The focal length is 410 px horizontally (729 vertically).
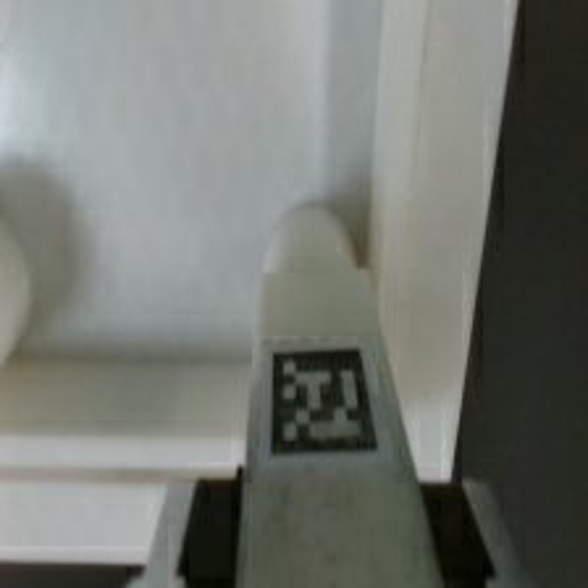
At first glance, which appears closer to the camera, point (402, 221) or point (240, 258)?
point (402, 221)

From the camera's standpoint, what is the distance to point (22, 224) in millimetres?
139

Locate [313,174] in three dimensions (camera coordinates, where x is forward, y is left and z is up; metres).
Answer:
(0.134, -0.005, 0.021)

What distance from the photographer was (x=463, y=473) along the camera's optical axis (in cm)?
16.9

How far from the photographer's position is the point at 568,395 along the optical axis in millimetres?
160

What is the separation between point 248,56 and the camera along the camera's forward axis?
0.125 metres

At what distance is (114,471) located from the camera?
0.134 meters

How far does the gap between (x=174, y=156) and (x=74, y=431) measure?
5.9 cm

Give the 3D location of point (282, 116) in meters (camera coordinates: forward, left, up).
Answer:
(0.130, 0.005, 0.030)

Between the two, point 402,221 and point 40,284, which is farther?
point 40,284

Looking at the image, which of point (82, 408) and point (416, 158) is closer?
point (416, 158)

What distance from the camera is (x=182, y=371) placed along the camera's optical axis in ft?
0.488

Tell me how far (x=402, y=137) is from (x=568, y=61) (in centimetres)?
6.3

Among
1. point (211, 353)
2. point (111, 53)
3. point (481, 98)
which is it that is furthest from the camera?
point (211, 353)

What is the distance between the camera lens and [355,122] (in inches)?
5.10

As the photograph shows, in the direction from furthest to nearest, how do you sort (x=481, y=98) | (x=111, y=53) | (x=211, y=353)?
(x=211, y=353)
(x=111, y=53)
(x=481, y=98)

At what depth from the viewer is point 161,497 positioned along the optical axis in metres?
0.137

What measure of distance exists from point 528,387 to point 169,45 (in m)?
0.145

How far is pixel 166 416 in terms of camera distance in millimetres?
137

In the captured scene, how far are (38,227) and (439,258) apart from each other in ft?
0.421

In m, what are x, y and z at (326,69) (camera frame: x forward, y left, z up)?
(0.126, -0.009, 0.038)

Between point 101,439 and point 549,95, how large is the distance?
0.154 metres
